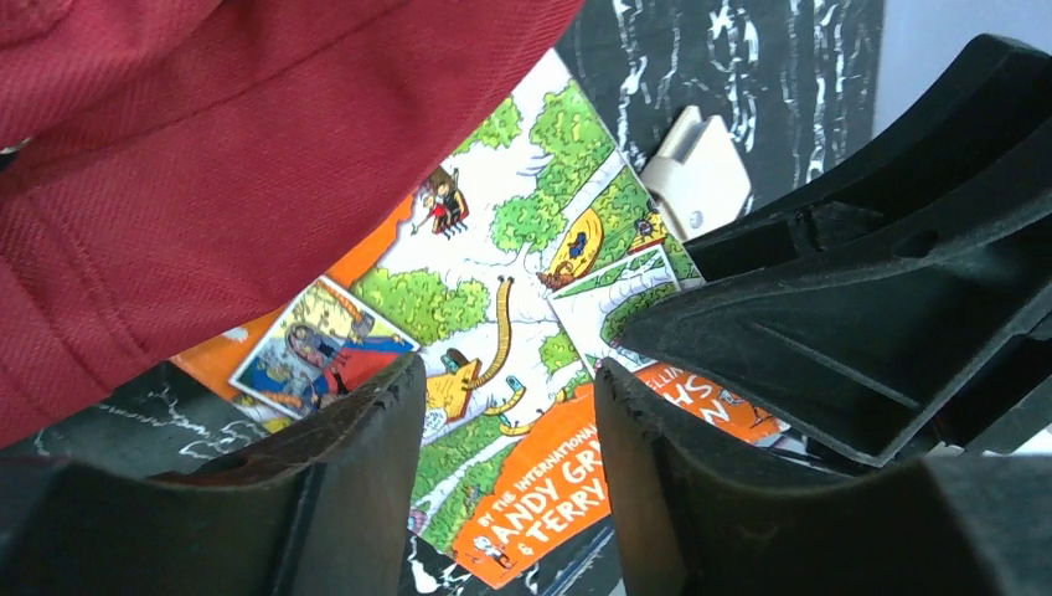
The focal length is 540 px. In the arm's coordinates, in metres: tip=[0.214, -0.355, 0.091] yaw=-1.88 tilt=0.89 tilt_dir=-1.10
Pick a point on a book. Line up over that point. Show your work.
Book: pixel (498, 279)
Where the gripper would land: (460, 344)
Gap right in the picture ~ 0.009 m
Gap up in the picture ~ 0.020 m
Picture right, in the arm's axes = (cos(yaw), sin(yaw)) = (cos(-1.88), sin(-1.88)) = (-0.304, -0.953)
Picture up, in the arm's axes = (-sin(yaw), cos(yaw)) = (0.953, -0.304)
Move = gap right * picture right + gap up * picture up = 0.009 * (-0.304, -0.953) + 0.020 * (0.953, -0.304) = (0.016, -0.015) m
New position = tip + move = (0.214, -0.355) + (0.016, -0.015) = (0.230, -0.370) m
Distance to move = sqrt(0.016**2 + (-0.015)**2) = 0.022 m
Lined up to begin with (within 0.02 m)? 0.022 >= 0.02, so no
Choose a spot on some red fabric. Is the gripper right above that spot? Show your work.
Red fabric: pixel (238, 123)
Where the gripper would land: (460, 344)
Gap right in the picture ~ -0.055 m
Gap up in the picture ~ 0.064 m
Picture right, in the arm's axes = (cos(yaw), sin(yaw)) = (cos(-1.88), sin(-1.88)) = (-0.304, -0.953)
Picture up, in the arm's axes = (-sin(yaw), cos(yaw)) = (0.953, -0.304)
Move = gap right * picture right + gap up * picture up = -0.055 * (-0.304, -0.953) + 0.064 * (0.953, -0.304) = (0.078, 0.033) m
New position = tip + move = (0.214, -0.355) + (0.078, 0.033) = (0.292, -0.322) m
Distance to move = sqrt(0.078**2 + 0.033**2) = 0.085 m
Lined up (within 0.02 m)? 0.085 >= 0.02, so no
